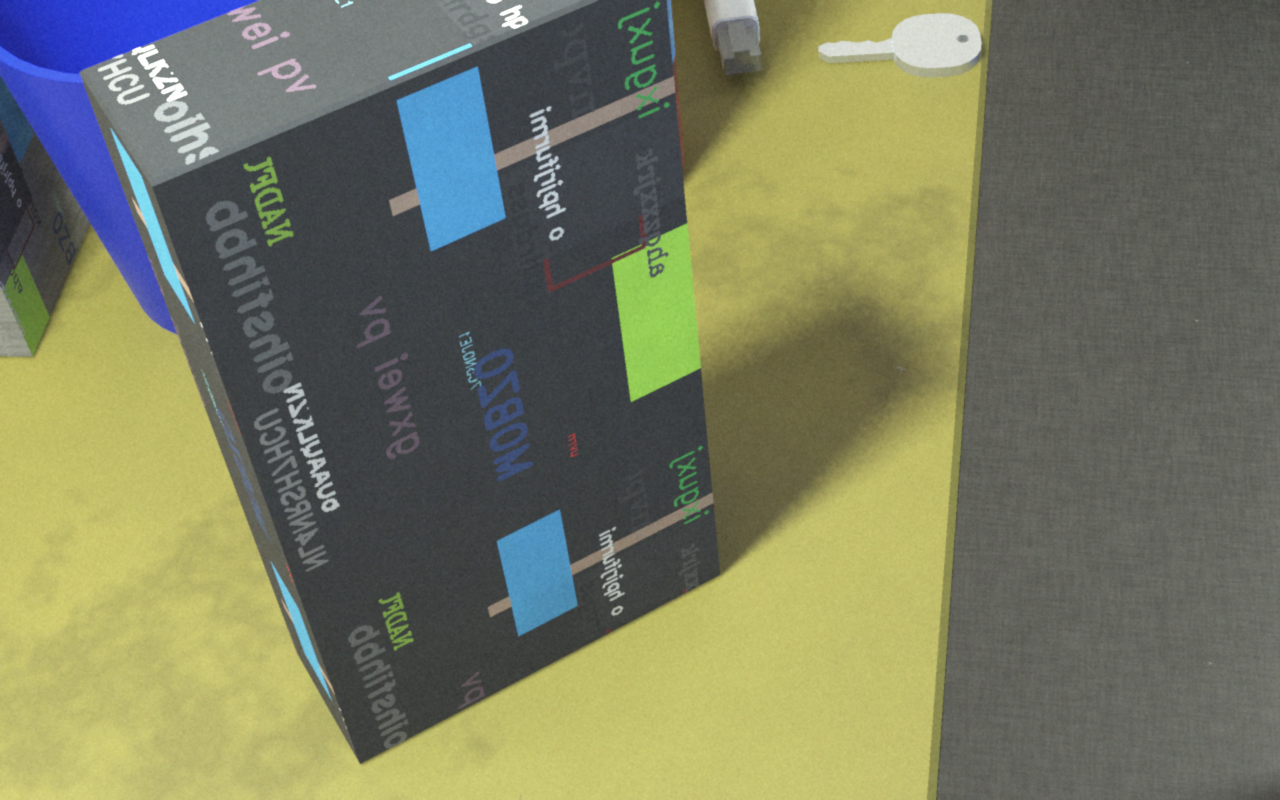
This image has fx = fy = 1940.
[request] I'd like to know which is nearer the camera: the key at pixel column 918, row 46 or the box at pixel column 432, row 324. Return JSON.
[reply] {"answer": "box"}
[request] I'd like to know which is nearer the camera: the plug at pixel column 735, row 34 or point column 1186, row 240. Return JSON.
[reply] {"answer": "plug at pixel column 735, row 34"}
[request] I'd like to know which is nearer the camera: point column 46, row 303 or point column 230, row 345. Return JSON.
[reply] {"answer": "point column 230, row 345"}
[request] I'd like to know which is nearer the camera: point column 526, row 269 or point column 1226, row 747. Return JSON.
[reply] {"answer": "point column 526, row 269"}
